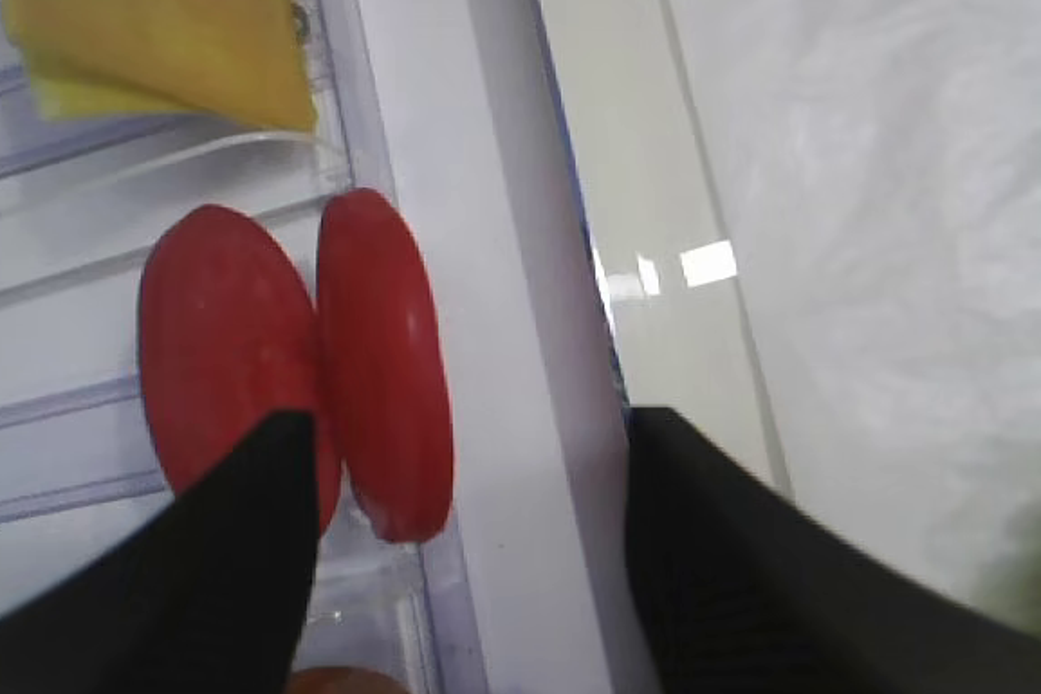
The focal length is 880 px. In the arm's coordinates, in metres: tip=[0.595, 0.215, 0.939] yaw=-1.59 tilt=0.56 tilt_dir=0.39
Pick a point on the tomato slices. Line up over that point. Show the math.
Tomato slices: pixel (377, 359)
Where the gripper would land: (573, 429)
Offset right in the picture ≈ -0.032 m
Offset up in the picture ≈ 0.017 m
Picture right, in the arm's axes = (cos(yaw), sin(yaw)) = (cos(-1.59), sin(-1.59)) = (-0.019, -1.000)
Picture up, in the arm's axes = (-sin(yaw), cos(yaw)) = (1.000, -0.019)
Move = offset right × picture right + offset up × picture up = -0.032 × (-0.019, -1.000) + 0.017 × (1.000, -0.019) = (0.018, 0.032) m
Goal = tip + move = (0.595, 0.215) + (0.018, 0.032) = (0.613, 0.247) m
Distance to move = √(0.018² + 0.032²) = 0.037 m
Lined up already (within 0.02 m)? 0.037 ≥ 0.02, so no
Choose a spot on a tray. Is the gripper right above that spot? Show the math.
Tray: pixel (652, 146)
Where the gripper would land: (573, 429)
Offset right in the picture ≈ 0.024 m
Offset up in the picture ≈ 0.074 m
Picture right, in the arm's axes = (cos(yaw), sin(yaw)) = (cos(-1.59), sin(-1.59)) = (-0.019, -1.000)
Picture up, in the arm's axes = (-sin(yaw), cos(yaw)) = (1.000, -0.019)
Move = offset right × picture right + offset up × picture up = 0.024 × (-0.019, -1.000) + 0.074 × (1.000, -0.019) = (0.074, -0.025) m
Goal = tip + move = (0.595, 0.215) + (0.074, -0.025) = (0.669, 0.190) m
Distance to move = √(0.074² + (-0.025)²) = 0.078 m
Lined up (within 0.02 m)? 0.078 ≥ 0.02, so no
